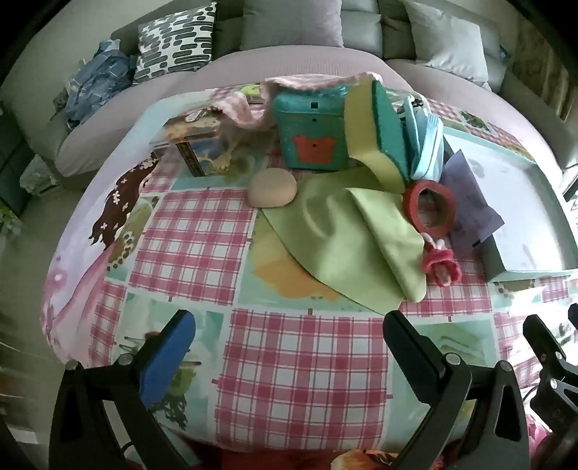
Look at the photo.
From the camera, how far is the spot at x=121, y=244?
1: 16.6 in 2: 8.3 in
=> 2: 8.3 in
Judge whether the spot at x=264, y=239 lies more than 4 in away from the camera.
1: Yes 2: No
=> 1: Yes
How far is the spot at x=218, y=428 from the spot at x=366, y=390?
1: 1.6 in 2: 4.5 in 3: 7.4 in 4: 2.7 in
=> 2: 4.5 in
